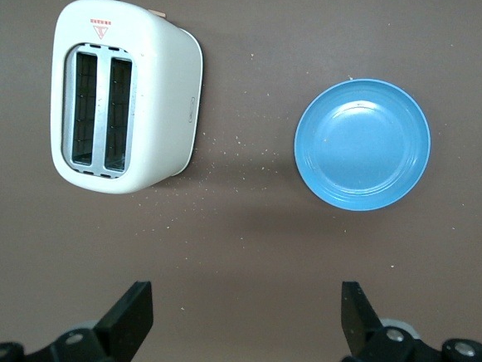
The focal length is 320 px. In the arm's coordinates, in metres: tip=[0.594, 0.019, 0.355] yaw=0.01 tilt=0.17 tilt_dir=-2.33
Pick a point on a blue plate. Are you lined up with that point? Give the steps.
Blue plate: at (362, 145)
Where the gripper would land: (288, 158)
Offset right in the image: about 0.115 m
Offset up in the image: about 0.022 m
Image right, in the arm's axes = (cos(yaw), sin(yaw)) = (cos(0.01), sin(0.01)) = (1.000, 0.010)
Image up, in the arm's axes = (-sin(yaw), cos(yaw)) = (-0.010, 1.000)
Move = offset right * image right + offset up * image up = 0.115 * (1.000, 0.010) + 0.022 * (-0.010, 1.000) = (0.115, 0.023) m
Goal = tip + move = (0.594, 0.019) + (0.115, 0.023) = (0.709, 0.042) m
Distance to move = sqrt(0.115^2 + 0.023^2) = 0.117 m
Lined up (within 0.02 m)? 0.117 >= 0.02, so no
